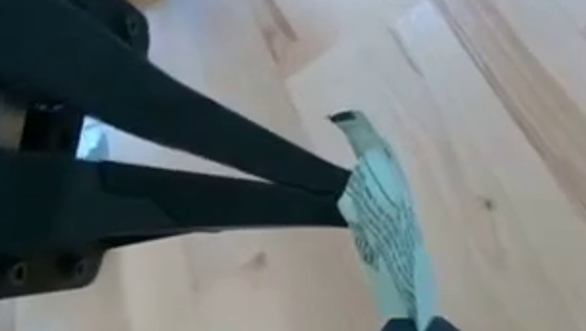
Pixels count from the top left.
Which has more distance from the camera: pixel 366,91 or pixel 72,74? pixel 366,91
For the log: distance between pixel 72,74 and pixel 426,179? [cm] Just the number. 20
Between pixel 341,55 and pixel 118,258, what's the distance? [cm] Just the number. 18
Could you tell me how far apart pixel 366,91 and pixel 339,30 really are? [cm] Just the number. 5
